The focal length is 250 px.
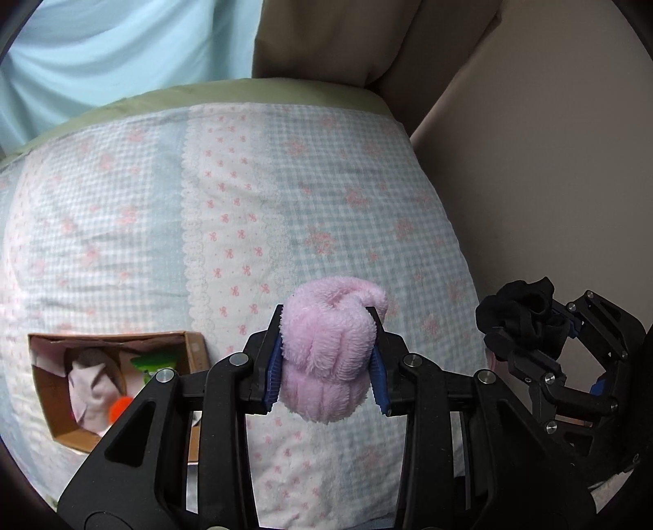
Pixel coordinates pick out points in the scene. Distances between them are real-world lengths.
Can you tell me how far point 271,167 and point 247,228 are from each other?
132 millimetres

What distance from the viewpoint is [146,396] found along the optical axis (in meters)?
0.053

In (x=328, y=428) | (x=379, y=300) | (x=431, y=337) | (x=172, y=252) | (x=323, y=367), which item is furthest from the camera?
(x=431, y=337)

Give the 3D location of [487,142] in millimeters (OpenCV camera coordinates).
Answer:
(425, -286, 523)

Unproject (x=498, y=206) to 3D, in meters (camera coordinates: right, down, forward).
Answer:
(0.444, -0.112, 0.538)

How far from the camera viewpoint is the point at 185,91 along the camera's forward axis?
46.2 cm

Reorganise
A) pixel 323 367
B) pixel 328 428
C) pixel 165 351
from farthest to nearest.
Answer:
pixel 328 428 > pixel 165 351 > pixel 323 367

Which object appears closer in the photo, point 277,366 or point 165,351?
point 277,366

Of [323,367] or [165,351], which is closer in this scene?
[323,367]

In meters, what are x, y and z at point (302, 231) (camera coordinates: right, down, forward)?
(-0.043, -0.032, 0.428)

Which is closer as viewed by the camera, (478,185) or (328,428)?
(328,428)

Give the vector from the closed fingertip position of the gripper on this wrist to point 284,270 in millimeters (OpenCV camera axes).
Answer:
(-69, -2, 268)

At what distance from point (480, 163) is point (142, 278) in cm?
80.7

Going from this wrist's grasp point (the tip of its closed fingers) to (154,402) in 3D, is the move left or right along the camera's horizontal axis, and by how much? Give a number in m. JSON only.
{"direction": "left", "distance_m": 0.053}

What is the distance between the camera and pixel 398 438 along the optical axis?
13.18 inches

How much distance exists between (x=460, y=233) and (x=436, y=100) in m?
0.432

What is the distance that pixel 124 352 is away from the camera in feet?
0.891

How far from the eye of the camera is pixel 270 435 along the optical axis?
0.300 meters

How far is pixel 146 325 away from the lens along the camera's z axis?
0.307 meters

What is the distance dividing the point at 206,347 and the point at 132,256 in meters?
0.200

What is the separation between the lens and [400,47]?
49.9 centimetres

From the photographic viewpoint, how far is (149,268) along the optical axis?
334 mm

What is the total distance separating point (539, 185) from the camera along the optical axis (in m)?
0.408

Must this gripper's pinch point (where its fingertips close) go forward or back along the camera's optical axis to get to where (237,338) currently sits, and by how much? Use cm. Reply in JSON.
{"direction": "forward", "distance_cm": 21.4}

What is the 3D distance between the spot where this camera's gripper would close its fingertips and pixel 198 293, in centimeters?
29.8

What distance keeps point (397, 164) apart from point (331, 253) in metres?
0.278

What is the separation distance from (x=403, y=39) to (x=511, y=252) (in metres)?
0.631
